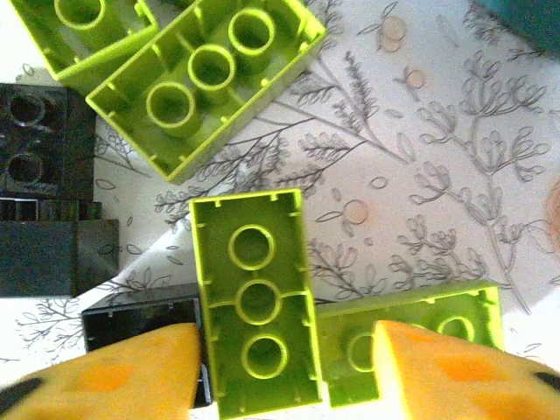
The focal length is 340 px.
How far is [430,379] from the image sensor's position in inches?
2.42

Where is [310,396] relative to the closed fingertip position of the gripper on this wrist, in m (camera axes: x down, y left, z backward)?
(0.019, -0.007, -0.006)

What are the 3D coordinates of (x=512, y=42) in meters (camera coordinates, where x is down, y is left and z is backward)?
(-0.065, -0.089, -0.131)

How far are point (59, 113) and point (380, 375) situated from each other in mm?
110

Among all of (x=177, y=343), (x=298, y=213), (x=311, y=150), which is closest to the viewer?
(x=177, y=343)

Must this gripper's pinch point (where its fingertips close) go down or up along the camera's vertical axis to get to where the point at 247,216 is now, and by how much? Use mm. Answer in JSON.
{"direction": "up", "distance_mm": 34}

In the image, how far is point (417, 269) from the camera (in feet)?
0.415

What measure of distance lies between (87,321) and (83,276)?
12mm

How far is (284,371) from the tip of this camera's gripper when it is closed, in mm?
18

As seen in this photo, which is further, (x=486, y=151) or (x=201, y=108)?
(x=486, y=151)

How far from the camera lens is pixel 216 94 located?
99 millimetres

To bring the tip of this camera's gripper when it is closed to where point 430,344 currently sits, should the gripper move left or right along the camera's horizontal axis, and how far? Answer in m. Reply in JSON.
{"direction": "right", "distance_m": 0.032}

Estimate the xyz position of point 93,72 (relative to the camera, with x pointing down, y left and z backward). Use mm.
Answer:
(-38, 53, -94)

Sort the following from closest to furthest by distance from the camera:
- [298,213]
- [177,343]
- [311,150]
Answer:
[177,343] < [298,213] < [311,150]

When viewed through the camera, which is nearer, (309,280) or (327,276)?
(309,280)

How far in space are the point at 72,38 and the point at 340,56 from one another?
0.287ft

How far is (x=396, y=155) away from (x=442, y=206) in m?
0.026

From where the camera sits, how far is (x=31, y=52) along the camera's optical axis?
0.111m

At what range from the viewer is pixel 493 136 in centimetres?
13.0

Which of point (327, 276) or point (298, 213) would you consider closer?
point (298, 213)

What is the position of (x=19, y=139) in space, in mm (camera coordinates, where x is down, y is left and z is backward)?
(-19, 71, -91)

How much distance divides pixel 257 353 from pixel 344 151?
7.4 cm

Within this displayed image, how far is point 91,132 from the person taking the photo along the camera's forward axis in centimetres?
11.0

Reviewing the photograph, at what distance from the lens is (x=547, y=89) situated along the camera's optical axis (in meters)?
0.133

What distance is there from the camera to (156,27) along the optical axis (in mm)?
93

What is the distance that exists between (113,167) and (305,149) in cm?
6.6

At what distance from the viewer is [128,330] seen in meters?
0.094
